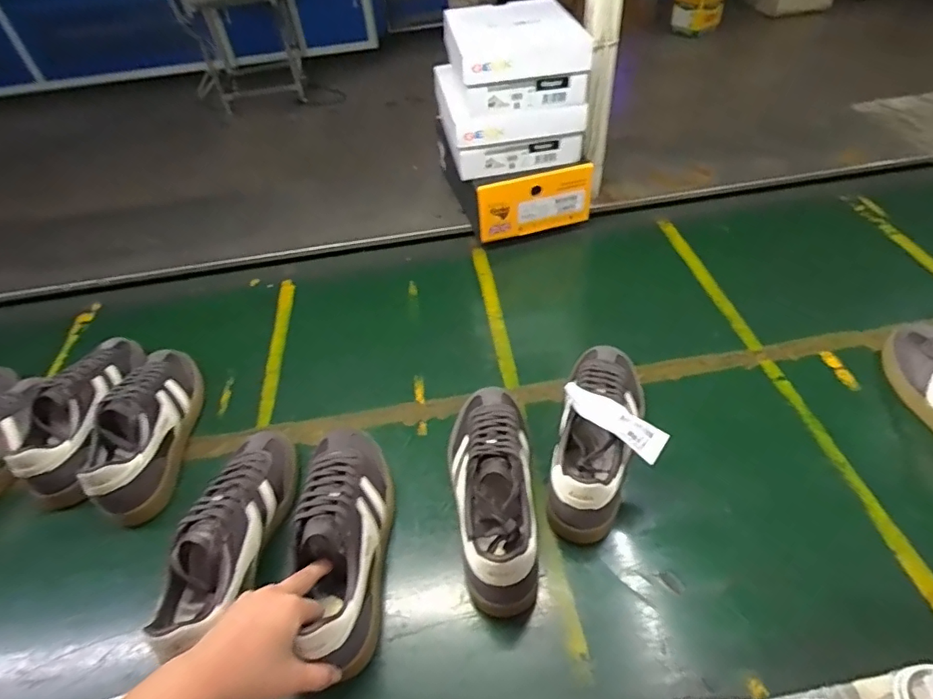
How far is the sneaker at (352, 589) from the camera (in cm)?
55.0
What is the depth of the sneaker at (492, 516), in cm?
58.0
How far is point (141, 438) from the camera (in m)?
0.645
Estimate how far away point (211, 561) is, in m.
0.526
